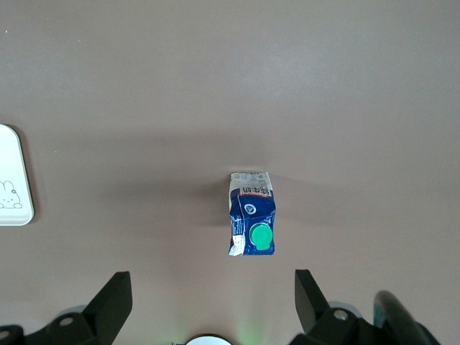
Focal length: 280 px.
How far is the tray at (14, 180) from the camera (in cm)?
61.8
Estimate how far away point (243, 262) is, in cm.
62.2
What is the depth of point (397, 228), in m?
0.587
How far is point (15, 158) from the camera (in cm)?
57.2
